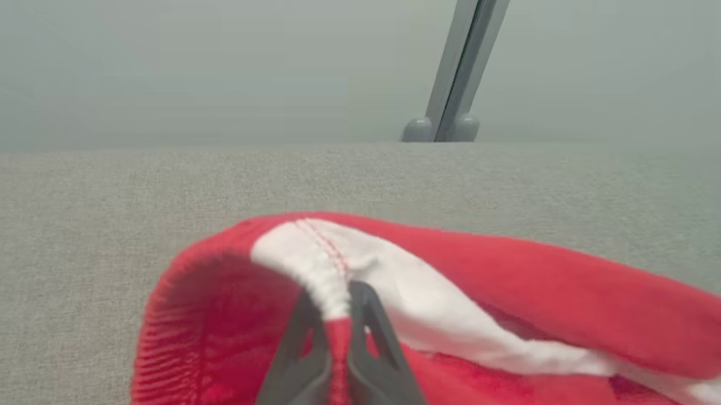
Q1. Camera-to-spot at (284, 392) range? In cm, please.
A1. 7.1

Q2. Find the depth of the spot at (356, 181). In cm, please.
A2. 31.0

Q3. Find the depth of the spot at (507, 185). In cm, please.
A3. 33.1

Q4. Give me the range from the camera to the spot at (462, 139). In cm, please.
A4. 73.5

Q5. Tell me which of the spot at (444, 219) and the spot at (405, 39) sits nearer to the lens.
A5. spot at (444, 219)

